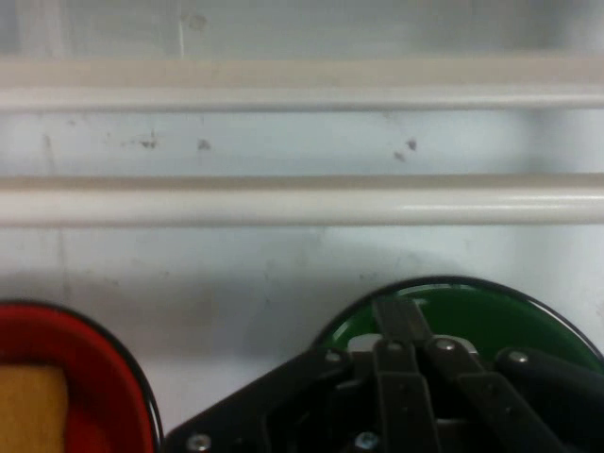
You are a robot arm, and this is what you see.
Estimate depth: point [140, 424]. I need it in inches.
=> 9.8 inches
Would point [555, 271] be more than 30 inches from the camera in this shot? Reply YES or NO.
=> NO
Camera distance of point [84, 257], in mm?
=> 347 millimeters
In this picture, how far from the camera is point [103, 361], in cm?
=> 26.8 centimeters
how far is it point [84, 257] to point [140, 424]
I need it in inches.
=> 5.2 inches
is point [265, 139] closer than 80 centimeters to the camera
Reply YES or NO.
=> YES
